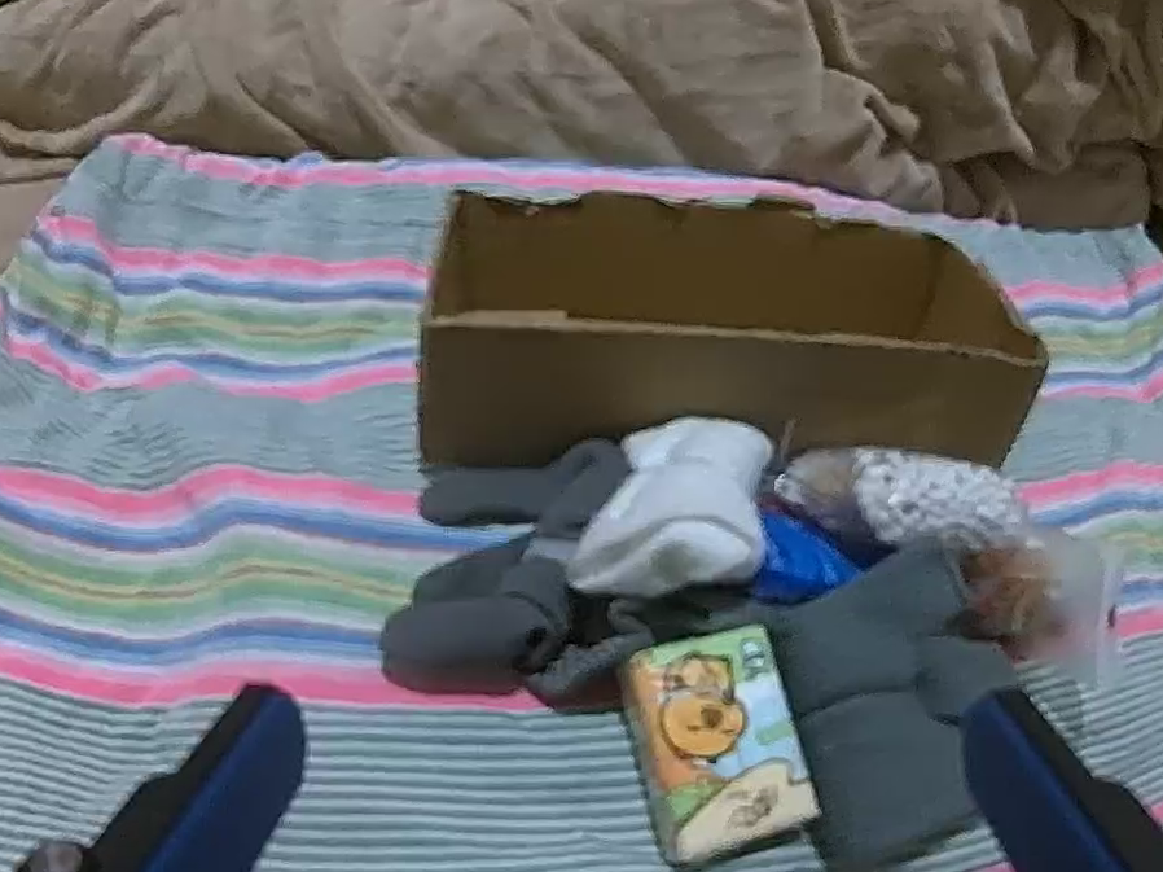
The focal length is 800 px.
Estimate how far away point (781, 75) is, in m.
0.48
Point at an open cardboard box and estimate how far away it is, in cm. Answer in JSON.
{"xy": [725, 389], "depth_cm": 29.3}
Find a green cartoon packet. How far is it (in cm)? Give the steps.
Position in the image: (719, 745)
Opposite edges: (640, 768), (793, 721)
Size in pixels = sqrt((793 - 640)**2 + (768 - 721)**2) = 160 px
Physical size ~ 4.8 cm
Distance = focal length * physical size / size in pixels = 800 * 4.8 / 160 = 24.0 cm
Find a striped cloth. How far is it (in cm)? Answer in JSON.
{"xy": [117, 518], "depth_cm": 28.5}
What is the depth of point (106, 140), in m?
0.38
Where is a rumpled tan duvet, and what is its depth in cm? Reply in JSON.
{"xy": [583, 13], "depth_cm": 47.9}
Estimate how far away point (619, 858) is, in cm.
21.6
